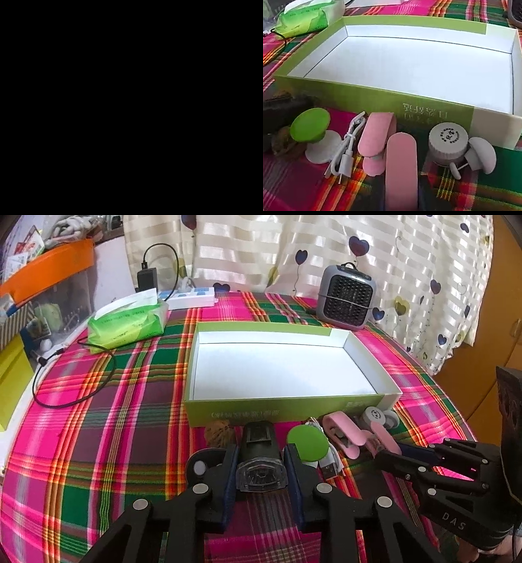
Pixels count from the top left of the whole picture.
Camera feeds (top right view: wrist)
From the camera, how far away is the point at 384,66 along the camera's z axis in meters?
0.242

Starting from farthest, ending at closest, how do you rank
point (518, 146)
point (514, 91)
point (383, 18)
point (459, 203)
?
1. point (383, 18)
2. point (514, 91)
3. point (518, 146)
4. point (459, 203)

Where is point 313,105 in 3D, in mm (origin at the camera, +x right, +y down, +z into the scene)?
(-75, -1, 193)

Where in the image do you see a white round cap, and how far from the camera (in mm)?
[448,138], 138 mm

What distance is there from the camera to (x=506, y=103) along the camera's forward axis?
17.5cm

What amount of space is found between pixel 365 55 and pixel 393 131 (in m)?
0.143

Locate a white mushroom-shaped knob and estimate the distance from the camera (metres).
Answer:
[481, 155], 0.120 metres

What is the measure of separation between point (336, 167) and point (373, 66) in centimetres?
13.5

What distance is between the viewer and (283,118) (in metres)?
0.155

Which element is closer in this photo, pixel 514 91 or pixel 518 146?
pixel 518 146

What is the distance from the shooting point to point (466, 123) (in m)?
0.142

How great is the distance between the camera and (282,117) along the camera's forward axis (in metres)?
0.154

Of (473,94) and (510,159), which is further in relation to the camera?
(473,94)

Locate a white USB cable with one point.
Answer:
(344, 149)

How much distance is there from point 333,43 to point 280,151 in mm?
190

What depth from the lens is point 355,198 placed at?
0.134 m

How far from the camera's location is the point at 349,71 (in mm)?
246

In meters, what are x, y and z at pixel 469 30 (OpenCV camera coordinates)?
(0.093, -0.093, 0.240)

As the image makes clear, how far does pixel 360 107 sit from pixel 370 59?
0.094 metres

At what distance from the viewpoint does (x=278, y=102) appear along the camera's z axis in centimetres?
15.9
